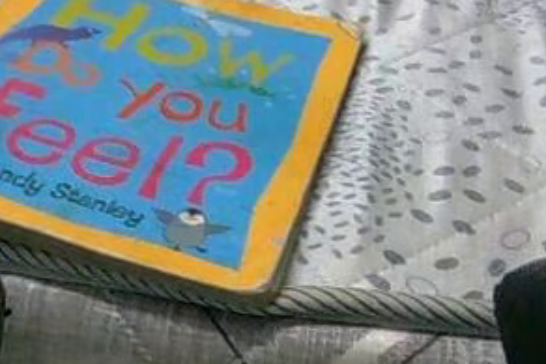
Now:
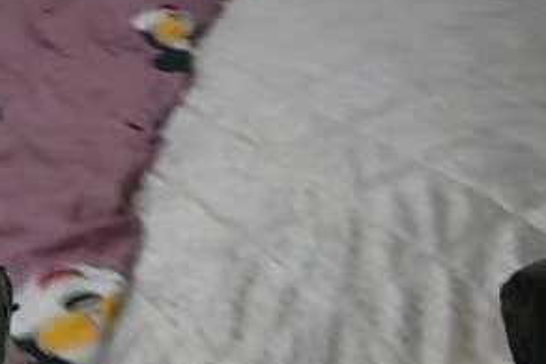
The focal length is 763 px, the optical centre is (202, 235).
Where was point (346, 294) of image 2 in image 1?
out of view
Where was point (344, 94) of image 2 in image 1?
out of view
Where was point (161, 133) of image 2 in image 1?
out of view
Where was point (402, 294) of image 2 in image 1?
out of view
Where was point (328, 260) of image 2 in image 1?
out of view
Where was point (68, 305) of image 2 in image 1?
out of view
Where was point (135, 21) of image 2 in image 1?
out of view
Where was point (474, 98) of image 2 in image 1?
out of view
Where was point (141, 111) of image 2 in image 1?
out of view
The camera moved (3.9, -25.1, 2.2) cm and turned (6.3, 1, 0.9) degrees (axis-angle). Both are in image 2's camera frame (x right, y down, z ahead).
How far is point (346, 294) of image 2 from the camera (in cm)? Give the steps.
Same point in image 1: out of view, so can't triangulate
Estimated depth ≈ 55.4 cm
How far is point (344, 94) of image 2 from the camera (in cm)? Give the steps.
Same point in image 1: out of view, so can't triangulate
Estimated depth ≈ 79.8 cm
